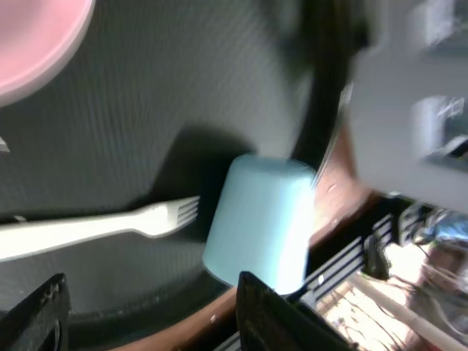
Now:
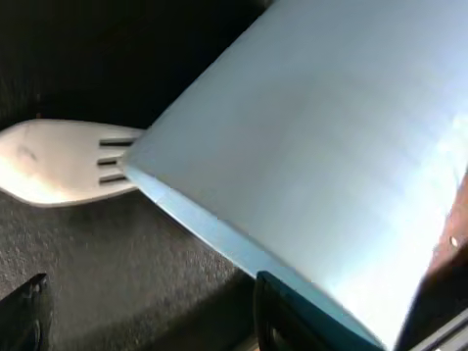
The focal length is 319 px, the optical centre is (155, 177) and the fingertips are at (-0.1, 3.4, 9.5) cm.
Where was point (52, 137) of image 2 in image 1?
[160, 209]
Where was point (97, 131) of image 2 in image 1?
[177, 204]
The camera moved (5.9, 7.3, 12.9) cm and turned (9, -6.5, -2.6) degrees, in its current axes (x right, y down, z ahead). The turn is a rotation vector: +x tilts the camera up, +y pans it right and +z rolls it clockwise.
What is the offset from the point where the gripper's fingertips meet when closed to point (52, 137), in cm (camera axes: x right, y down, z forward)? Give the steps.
Match in image 1: (160, 209)
Lens distortion: small
Without the rotation = (160, 209) rotated by (-9, 6.5, 2.6) degrees = (194, 262)
Disparity in x = 194 - 52 = 142 px
Pixels from centre = 194 - 155 = 39 px
Depth = (focal length * move right - pixels from centre * move ahead) / disparity = (319 * 5.9 - 39 * 12.9) / 142 = (1882.1 - 503.1) / 142 = 1379 / 142 = 9.7 cm
Right of the camera = (x - centre x) * depth / focal length = (52 - 155) * 9.7 / 319 = -3.1 cm
Down from the camera = (y - centre y) * depth / focal length = (137 - 177) * 9.7 / 319 = -1.2 cm
From the fingertips = (right, down, depth) - fingertips = (-3.1, -1.2, 9.7) - (-0.1, 3.4, 9.5) = (-3.0, -4.6, 0.2) cm
Is that point where the fingertips would close? no
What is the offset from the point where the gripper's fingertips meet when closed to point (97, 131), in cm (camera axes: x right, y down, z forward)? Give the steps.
Match in image 1: (177, 204)
Lens distortion: small
Without the rotation = (177, 204) rotated by (-9, 6.5, 2.6) degrees = (212, 258)
Disparity in y = 258 - 131 = 127 px
Pixels from centre = 258 - 177 = 81 px
Depth = (focal length * move down - pixels from centre * move ahead) / disparity = (319 * 7.3 - 81 * 12.9) / 127 = (2328.7 - 1044.9) / 127 = 1283.8 / 127 = 10.1 cm
Right of the camera = (x - centre x) * depth / focal length = (97 - 155) * 10.1 / 319 = -1.8 cm
Down from the camera = (y - centre y) * depth / focal length = (131 - 177) * 10.1 / 319 = -1.5 cm
From the fingertips = (right, down, depth) - fingertips = (-1.8, -1.5, 10.1) - (-0.1, 3.4, 9.5) = (-1.7, -4.9, 0.6) cm
Is that point where the fingertips would close? no
